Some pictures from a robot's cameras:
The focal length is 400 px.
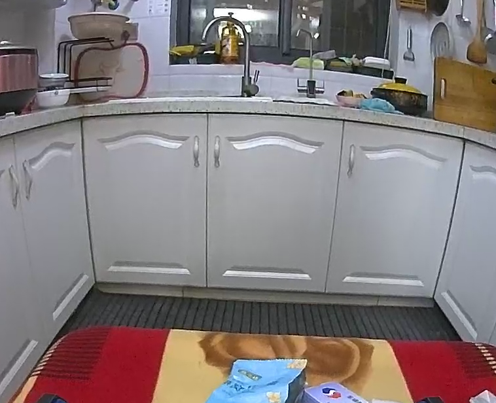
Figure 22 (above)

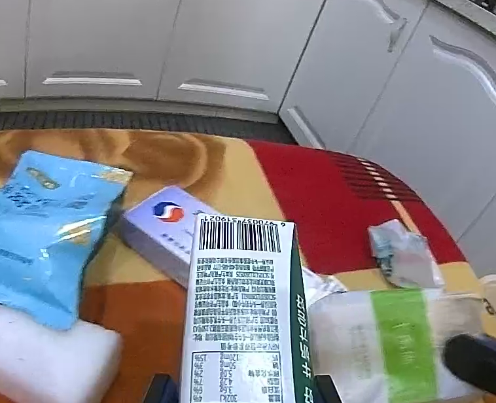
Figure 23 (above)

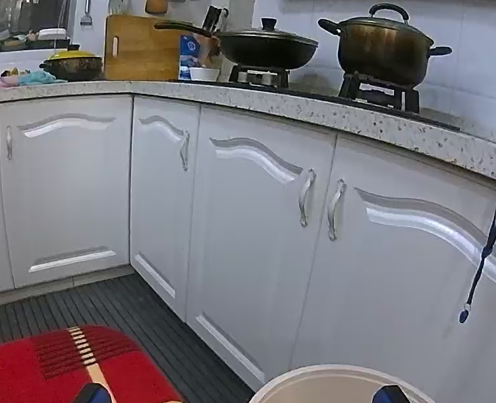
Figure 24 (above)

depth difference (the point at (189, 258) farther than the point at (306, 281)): 0.37m
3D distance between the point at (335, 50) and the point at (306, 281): 0.94m
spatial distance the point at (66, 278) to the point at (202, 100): 0.87m
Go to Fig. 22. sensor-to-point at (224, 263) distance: 1.49m
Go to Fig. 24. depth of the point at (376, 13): 0.95m
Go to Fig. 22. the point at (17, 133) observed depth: 0.93m
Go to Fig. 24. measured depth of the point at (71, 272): 1.37m
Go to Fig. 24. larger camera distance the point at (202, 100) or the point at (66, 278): the point at (66, 278)
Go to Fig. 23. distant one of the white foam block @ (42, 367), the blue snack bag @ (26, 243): the blue snack bag
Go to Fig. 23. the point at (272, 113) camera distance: 1.54m
